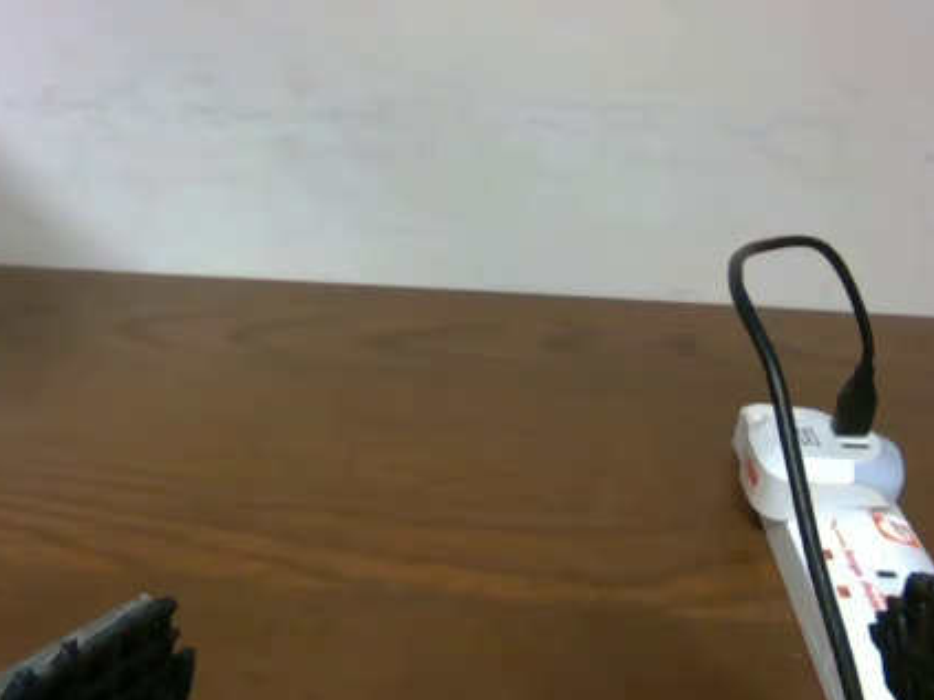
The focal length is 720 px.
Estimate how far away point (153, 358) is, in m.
0.498
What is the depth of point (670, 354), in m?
0.522
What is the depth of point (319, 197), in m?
0.588
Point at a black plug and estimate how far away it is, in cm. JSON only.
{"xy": [855, 411], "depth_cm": 33.7}
